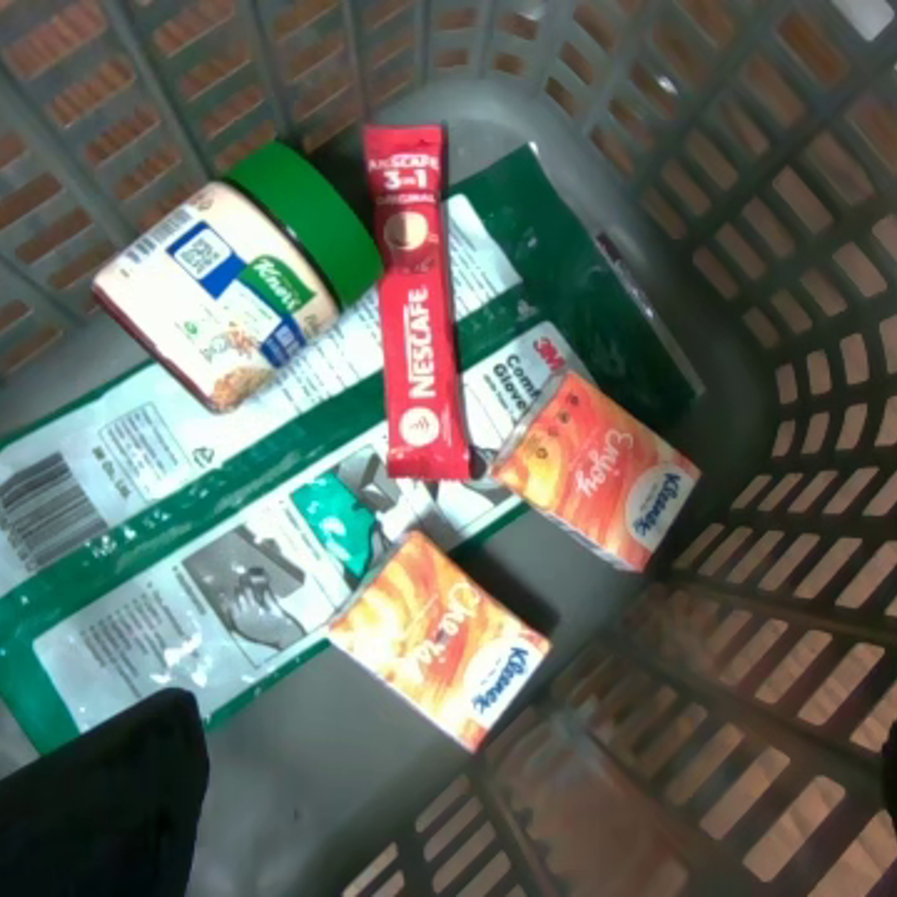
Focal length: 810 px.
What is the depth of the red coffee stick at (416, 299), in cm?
35.6
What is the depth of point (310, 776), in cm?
32.1
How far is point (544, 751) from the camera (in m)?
0.287
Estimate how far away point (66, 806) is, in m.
0.069
